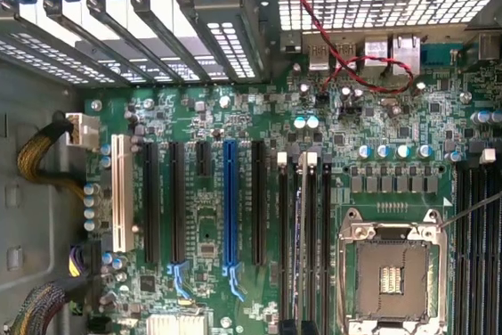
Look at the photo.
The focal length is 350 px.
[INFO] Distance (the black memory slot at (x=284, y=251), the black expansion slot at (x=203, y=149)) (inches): 4
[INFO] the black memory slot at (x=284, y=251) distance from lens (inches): 10
